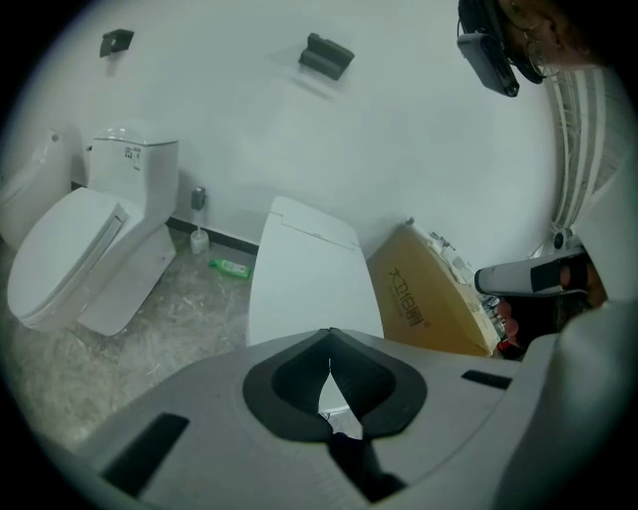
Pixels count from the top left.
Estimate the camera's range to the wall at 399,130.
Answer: About 52.0 centimeters
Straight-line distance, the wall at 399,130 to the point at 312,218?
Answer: About 57.1 centimeters
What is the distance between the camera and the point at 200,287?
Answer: About 62.5 centimeters
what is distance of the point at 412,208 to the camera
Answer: About 80.2 centimeters
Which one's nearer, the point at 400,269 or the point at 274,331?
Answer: The point at 274,331
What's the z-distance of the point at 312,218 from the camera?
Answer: About 60.7 centimeters
